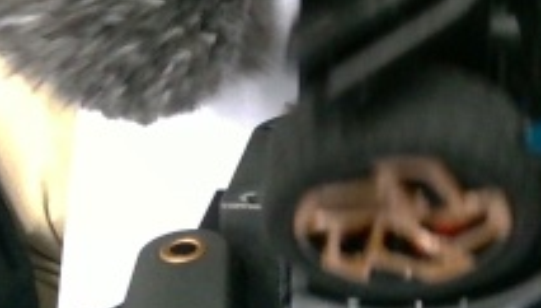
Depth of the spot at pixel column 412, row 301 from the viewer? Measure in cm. 7
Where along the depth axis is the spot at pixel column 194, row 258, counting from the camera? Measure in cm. 7
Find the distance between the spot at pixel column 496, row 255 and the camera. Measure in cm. 6
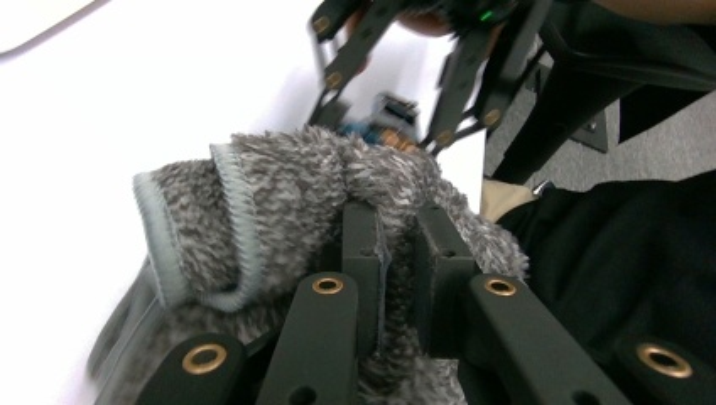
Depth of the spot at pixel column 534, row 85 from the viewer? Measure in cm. 134
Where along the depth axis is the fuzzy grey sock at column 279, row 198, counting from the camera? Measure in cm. 9
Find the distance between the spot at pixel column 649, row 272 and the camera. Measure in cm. 30
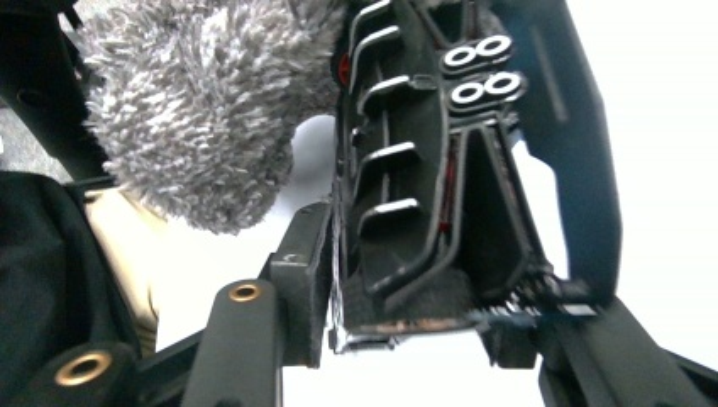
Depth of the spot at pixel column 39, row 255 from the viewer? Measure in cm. 24
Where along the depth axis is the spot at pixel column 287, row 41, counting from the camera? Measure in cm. 10
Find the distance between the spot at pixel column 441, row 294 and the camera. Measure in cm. 6
